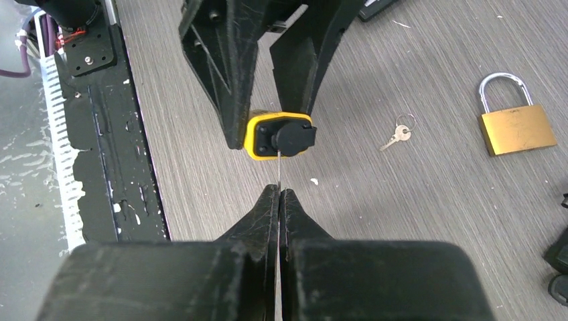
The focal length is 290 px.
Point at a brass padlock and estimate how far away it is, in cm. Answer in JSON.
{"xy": [515, 127], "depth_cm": 32.4}
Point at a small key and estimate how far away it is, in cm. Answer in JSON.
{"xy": [401, 135], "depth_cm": 35.3}
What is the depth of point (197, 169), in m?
0.372
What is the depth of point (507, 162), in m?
0.333
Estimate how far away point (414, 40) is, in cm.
37.8
